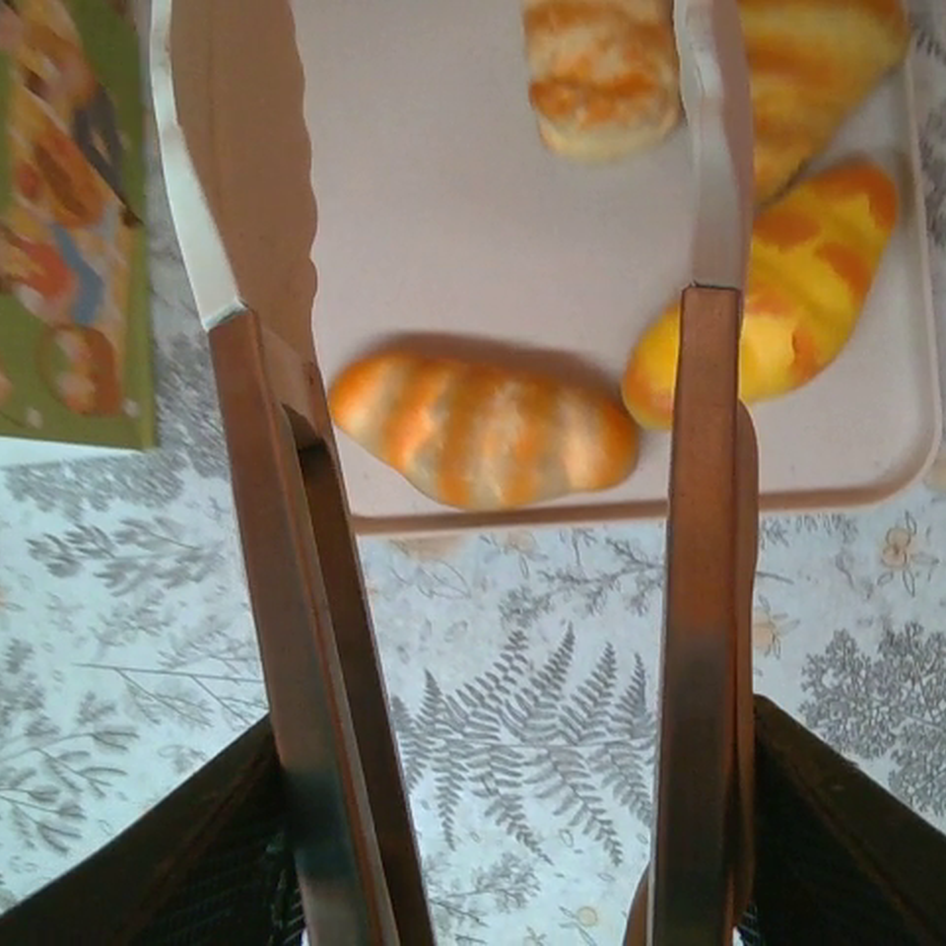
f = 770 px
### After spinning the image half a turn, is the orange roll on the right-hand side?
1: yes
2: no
2

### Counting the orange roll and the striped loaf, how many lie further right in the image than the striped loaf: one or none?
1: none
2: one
2

